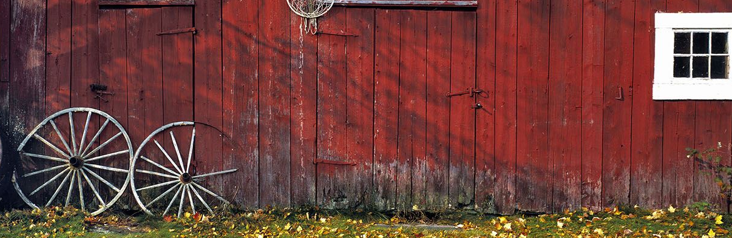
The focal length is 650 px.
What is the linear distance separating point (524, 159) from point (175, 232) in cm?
322

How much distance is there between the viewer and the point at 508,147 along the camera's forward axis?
6.18m

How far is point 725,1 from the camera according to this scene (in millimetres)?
6270

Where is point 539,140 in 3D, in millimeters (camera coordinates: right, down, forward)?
(1562, 193, 6202)

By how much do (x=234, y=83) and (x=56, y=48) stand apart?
5.58 feet

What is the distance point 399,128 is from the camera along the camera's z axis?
19.9 ft

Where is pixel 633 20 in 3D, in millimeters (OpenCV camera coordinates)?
(2387, -895, 6203)

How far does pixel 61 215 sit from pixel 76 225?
41 cm

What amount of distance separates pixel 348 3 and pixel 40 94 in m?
2.99

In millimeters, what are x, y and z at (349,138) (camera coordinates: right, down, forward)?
(-159, 179, 6043)

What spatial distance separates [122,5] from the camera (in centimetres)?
577

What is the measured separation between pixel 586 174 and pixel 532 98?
857 mm

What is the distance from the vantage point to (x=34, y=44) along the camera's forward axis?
5.71 meters

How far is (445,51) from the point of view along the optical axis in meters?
6.06

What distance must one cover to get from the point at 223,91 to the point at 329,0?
4.21 ft

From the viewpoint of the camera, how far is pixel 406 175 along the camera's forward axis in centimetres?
612

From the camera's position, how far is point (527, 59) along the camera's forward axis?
20.1 feet

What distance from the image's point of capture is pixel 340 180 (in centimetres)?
606
